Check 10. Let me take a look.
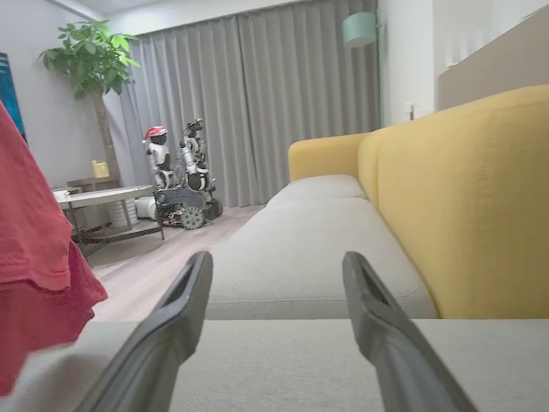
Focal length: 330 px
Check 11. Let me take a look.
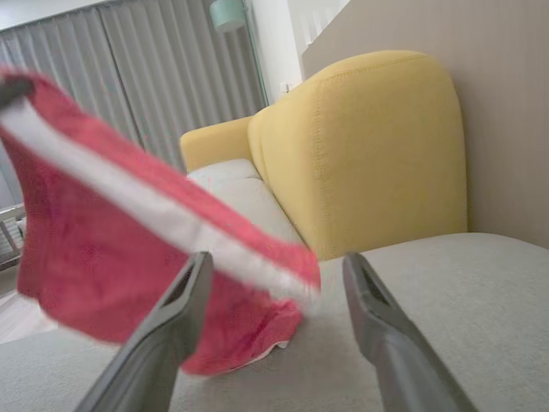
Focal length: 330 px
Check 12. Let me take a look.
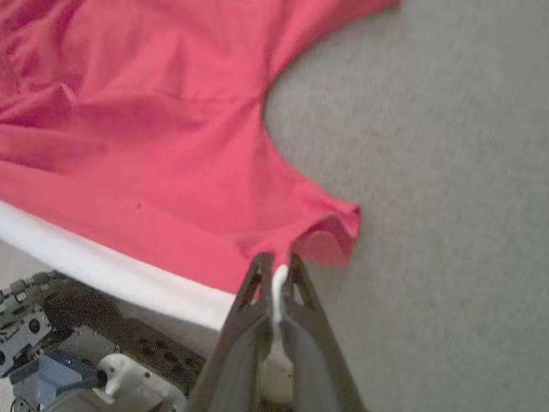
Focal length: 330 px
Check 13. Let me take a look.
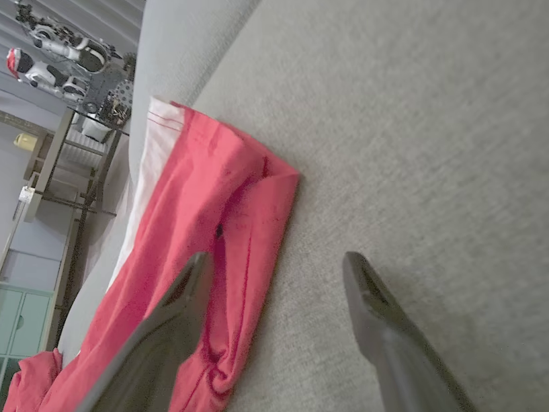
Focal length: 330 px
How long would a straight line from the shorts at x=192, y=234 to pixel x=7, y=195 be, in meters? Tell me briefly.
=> Best guess: 3.30 metres.
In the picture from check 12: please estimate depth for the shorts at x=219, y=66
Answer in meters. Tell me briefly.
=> Approximately 0.25 metres.
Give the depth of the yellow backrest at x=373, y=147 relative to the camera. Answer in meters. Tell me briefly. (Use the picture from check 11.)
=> Maybe 0.60 metres.
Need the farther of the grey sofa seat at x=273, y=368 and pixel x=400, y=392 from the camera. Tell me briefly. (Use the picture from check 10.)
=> The grey sofa seat at x=273, y=368 sits farther back.
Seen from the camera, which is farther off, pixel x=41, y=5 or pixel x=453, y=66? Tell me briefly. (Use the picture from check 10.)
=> Pixel x=41, y=5 sits farther back.
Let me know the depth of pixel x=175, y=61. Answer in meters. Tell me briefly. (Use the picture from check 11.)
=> That's 3.58 metres.
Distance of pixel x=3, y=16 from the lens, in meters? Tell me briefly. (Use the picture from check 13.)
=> I'd estimate 2.99 metres.
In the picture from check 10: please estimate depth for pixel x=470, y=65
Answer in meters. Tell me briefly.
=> 1.29 metres or so.
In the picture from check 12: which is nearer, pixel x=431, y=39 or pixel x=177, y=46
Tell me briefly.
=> Pretty sure it's pixel x=431, y=39.
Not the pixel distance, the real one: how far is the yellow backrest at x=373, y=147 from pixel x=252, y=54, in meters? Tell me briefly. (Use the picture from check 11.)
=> It comes to 3.43 metres.
